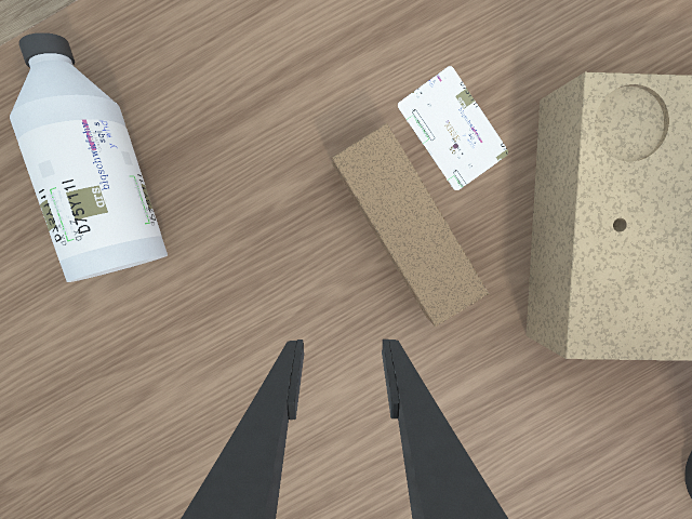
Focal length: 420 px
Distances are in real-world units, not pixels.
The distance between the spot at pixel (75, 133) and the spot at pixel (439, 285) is 11 in.
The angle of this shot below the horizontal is 85°.
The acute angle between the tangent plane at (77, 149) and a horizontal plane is 25°.
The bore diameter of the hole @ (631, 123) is 2 in.
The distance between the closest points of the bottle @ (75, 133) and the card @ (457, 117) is 8 in.
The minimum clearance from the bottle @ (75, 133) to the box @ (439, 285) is 5 in.
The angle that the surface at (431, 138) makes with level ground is 0°.
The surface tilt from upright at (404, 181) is 90°.
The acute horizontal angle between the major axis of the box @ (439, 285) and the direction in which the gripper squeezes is 58°.
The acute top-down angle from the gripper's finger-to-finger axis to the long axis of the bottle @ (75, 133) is 74°.
